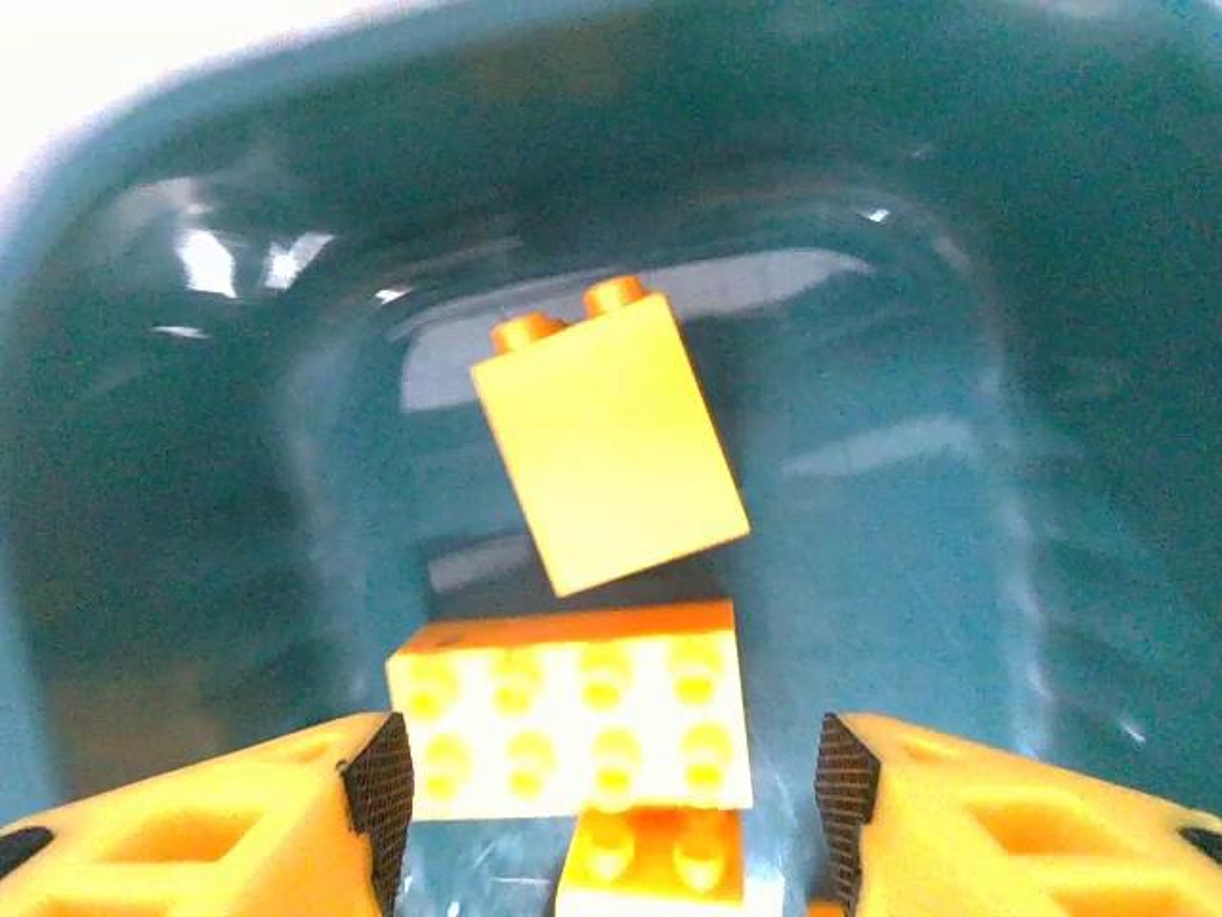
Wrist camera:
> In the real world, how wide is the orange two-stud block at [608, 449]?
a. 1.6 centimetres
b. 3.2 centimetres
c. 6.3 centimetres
b
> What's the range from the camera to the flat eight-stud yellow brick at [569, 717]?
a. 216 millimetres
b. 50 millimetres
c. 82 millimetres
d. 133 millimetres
d
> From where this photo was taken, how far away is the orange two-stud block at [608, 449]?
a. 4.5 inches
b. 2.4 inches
a
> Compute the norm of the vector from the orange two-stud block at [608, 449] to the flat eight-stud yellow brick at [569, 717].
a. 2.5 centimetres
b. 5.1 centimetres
b
